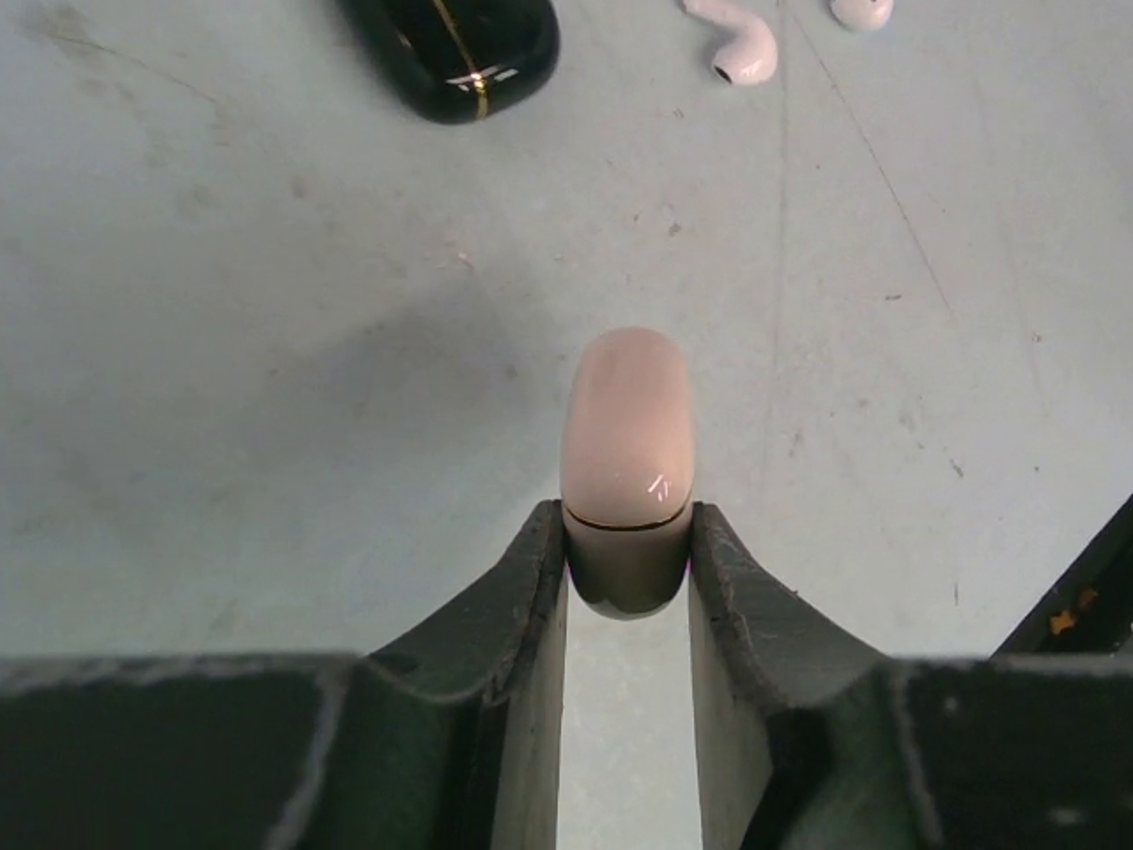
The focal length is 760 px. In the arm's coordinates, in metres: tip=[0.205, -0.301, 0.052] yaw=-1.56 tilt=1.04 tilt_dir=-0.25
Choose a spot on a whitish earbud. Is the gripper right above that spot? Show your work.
Whitish earbud: at (629, 429)
Spot straight below the gripper: (566, 514)
Offset right in the picture ~ -0.011 m, after correcting for the viewing angle (in raw pixels, the point is right of the landing spot)
Offset up in the picture ~ 0.015 m
Picture right, in the arm's axes = (cos(yaw), sin(yaw)) = (cos(-1.56), sin(-1.56)) = (0.011, -1.000)
Picture up, in the arm's axes = (-sin(yaw), cos(yaw)) = (1.000, 0.011)
Move = offset right * picture right + offset up * picture up = -0.011 * (0.011, -1.000) + 0.015 * (1.000, 0.011) = (0.015, 0.011) m
New position = tip + move = (0.205, -0.301) + (0.015, 0.011) = (0.220, -0.290) m
Distance to move = sqrt(0.015**2 + 0.011**2) = 0.019 m
Lined up (within 0.02 m)? 0.019 < 0.02, so yes
